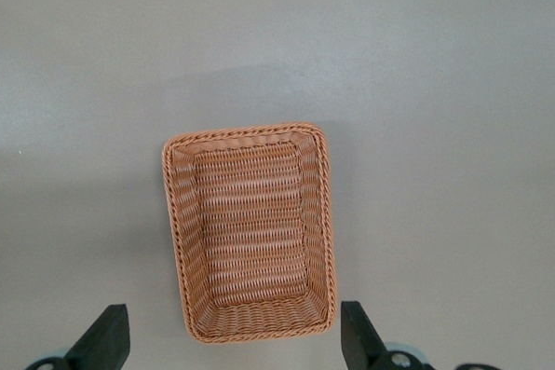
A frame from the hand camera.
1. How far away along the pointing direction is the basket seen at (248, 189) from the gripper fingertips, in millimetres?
approximately 434 millimetres
